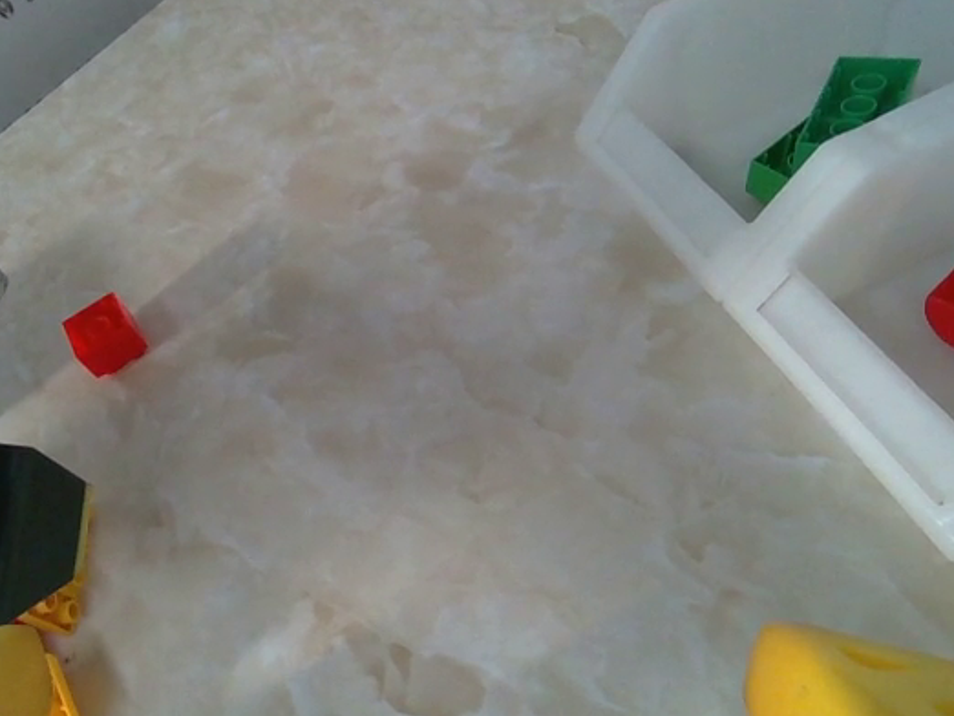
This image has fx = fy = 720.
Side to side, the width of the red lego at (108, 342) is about 3.4 centimetres.
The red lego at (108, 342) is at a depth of 36.7 centimetres.
